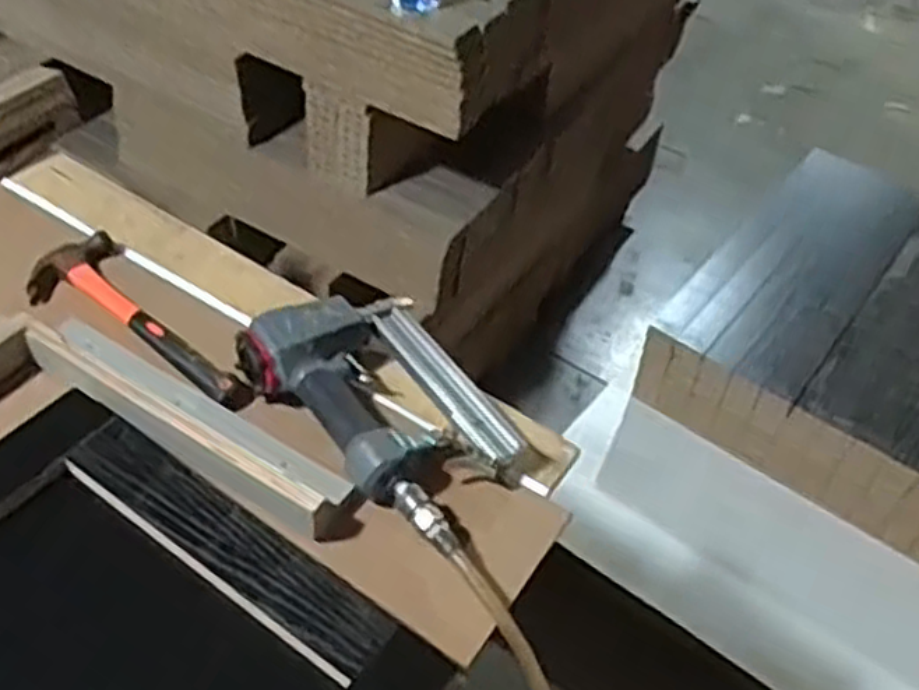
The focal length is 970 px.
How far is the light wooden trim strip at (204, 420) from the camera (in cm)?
81.2
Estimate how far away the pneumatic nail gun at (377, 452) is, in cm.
84.1
